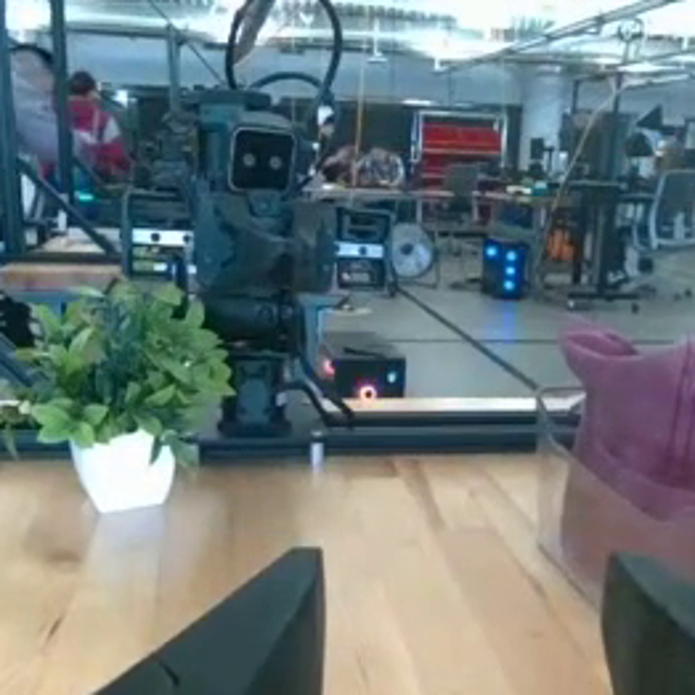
Grasp planning: width of the white pot?
Answer:
Roughly 6.7 cm.
